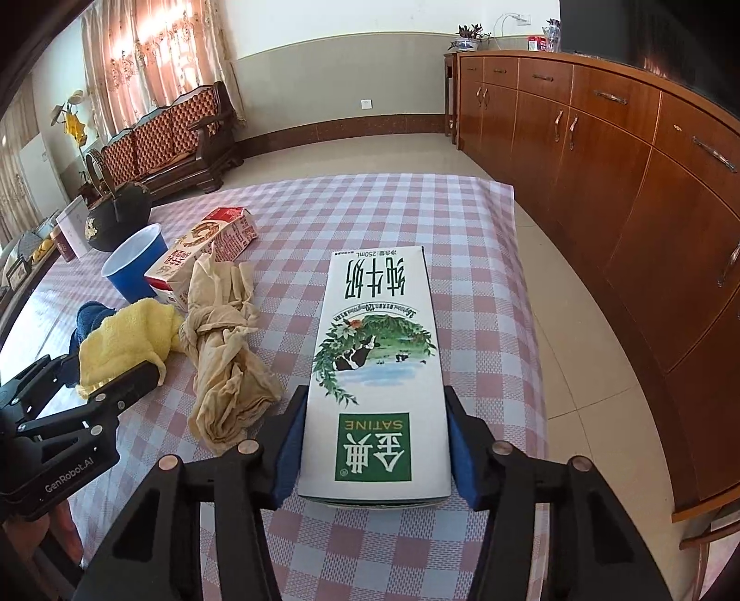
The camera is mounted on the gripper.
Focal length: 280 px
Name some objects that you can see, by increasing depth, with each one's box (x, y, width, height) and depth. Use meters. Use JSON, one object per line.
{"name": "beige knotted cloth", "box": [179, 253, 104, 201], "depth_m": 0.109}
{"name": "red and white box", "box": [144, 207, 114, 105], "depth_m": 0.220}
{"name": "wooden cabinet", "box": [510, 92, 58, 126], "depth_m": 0.815}
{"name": "wooden cabinet", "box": [480, 84, 37, 99], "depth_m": 1.013}
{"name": "wooden cabinet", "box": [458, 71, 25, 89], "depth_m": 1.332}
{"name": "wooden sofa", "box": [101, 81, 142, 120], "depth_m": 1.692}

